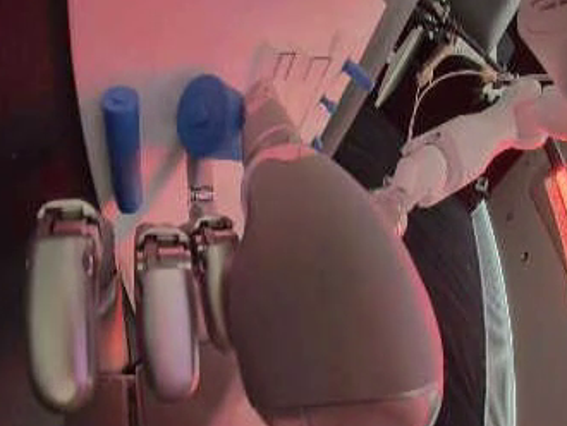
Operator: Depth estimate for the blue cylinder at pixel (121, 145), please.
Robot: Along the camera's viewing axis, the blue cylinder at pixel (121, 145) is 7.7 centimetres out.
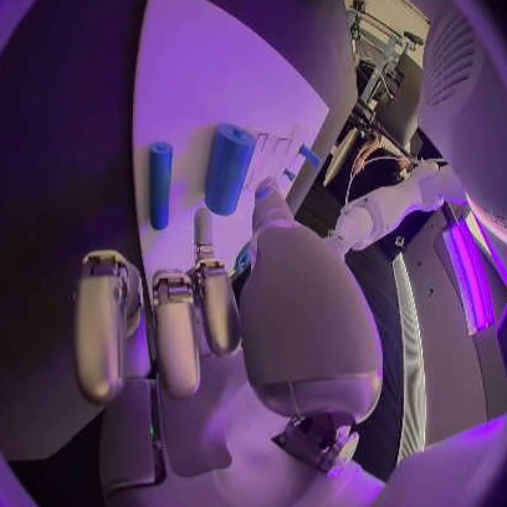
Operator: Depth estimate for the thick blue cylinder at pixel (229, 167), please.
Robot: Along the camera's viewing axis, the thick blue cylinder at pixel (229, 167) is 12.2 centimetres out.
